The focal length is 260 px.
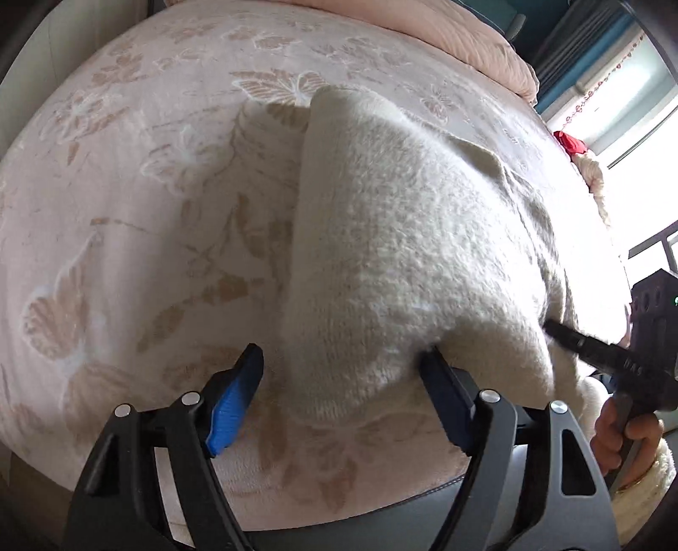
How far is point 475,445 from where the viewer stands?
0.056 m

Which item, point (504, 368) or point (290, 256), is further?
point (290, 256)

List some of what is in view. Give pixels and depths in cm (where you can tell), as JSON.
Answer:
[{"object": "cream garment", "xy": [406, 237], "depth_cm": 11.4}, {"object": "quilted peach duvet", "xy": [474, 38]}]

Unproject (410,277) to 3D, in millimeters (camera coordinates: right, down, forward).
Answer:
(30, 0, 106)

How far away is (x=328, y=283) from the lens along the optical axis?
0.107 m

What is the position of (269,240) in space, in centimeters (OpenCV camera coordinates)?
(-4.2, -2.2, 15.6)

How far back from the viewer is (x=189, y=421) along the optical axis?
60 mm

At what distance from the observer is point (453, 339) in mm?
109

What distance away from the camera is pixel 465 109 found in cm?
39.0

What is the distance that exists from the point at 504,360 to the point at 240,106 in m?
0.283

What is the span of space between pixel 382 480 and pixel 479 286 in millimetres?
132

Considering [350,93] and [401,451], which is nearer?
[401,451]

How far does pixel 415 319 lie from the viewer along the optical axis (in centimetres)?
10.1

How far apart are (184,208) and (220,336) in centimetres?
8.5

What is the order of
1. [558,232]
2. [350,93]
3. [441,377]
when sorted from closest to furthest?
[441,377], [350,93], [558,232]

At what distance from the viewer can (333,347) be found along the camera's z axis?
100mm

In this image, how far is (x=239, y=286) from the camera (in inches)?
5.50

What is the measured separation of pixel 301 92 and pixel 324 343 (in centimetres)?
26.4
